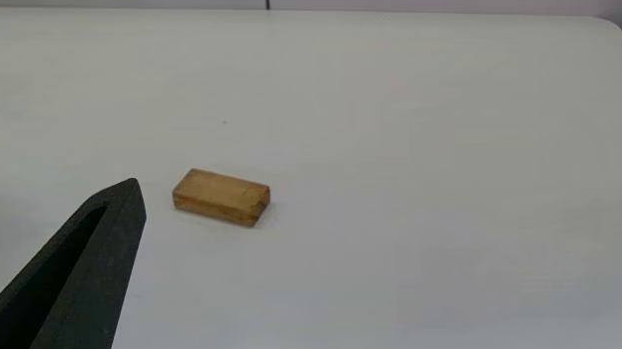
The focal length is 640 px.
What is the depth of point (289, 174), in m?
0.446
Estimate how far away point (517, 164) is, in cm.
45.7
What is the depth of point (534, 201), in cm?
42.4
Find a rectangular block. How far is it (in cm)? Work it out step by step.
Location: (215, 196)
Edges: (176, 186), (265, 208)
Apparent size = sqrt((265 - 176)^2 + (208 - 186)^2) = 92 px
Real size: about 6.1 cm
Distance = focal length * real size / apparent size = 640 * 6.1 / 92 = 42.4 cm
